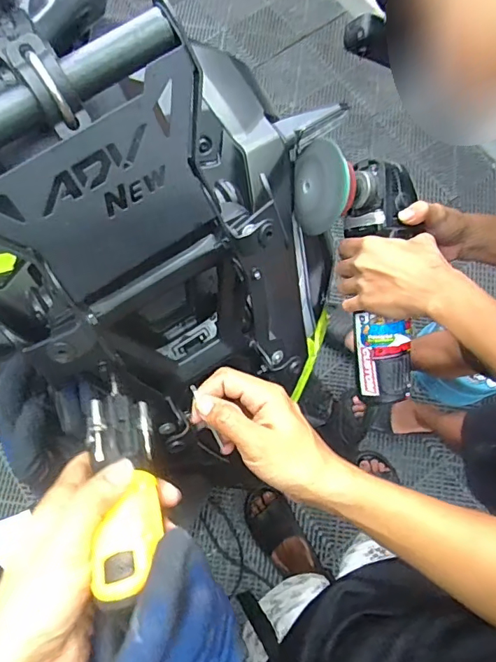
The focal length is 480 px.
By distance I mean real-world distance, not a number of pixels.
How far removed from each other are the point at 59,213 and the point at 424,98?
20.74 inches

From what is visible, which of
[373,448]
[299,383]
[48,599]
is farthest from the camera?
[373,448]

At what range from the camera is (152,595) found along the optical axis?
236 mm

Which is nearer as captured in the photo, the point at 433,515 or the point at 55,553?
the point at 55,553

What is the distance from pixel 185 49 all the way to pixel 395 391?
0.436m

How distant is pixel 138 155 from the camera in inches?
11.06

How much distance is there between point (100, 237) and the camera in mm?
290

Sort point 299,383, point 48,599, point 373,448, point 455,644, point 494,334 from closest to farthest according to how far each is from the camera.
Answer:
point 48,599 < point 455,644 < point 494,334 < point 299,383 < point 373,448

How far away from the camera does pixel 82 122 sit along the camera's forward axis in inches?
10.41

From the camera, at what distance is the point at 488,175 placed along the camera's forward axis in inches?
62.29

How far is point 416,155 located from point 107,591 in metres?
1.673

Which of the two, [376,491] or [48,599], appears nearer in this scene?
[48,599]

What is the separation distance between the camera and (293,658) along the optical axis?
1.557 ft

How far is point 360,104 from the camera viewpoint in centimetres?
170.1

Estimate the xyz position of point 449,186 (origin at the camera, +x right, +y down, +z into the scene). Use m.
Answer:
(0.662, -0.473, 1.617)

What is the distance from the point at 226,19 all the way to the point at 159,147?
1845 mm

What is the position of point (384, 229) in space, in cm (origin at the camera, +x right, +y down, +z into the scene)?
(15.3, -11.3, 54.9)

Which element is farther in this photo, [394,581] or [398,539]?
[394,581]

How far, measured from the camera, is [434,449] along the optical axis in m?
1.373

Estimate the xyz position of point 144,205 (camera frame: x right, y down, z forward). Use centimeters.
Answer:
(-6.3, -7.6, 29.4)

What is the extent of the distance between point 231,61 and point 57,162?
321 millimetres

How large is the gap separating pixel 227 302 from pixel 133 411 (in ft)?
0.459

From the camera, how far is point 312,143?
530 millimetres
